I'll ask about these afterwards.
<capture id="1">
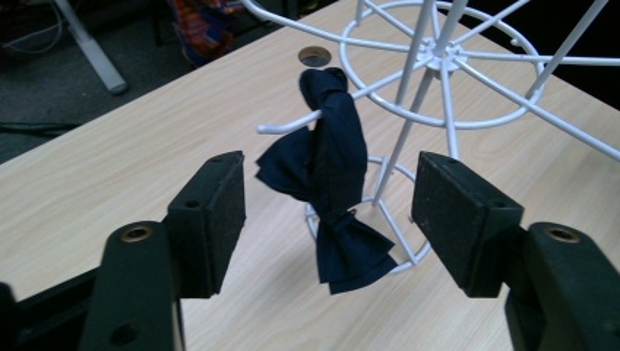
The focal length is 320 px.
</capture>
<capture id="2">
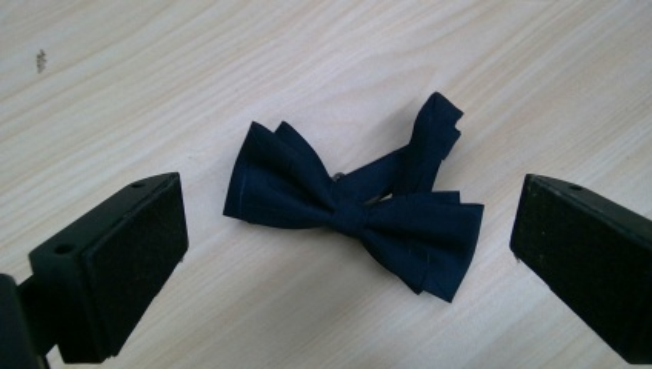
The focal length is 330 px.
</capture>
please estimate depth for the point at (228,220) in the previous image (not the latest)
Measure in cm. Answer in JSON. {"value_cm": 8.8}
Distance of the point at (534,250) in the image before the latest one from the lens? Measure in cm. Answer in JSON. {"value_cm": 6.7}
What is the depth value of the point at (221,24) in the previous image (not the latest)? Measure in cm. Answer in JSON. {"value_cm": 95.5}
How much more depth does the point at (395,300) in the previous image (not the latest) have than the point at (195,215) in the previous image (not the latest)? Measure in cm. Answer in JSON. {"value_cm": 22.1}
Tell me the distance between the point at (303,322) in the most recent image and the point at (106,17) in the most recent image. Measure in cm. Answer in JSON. {"value_cm": 21.8}
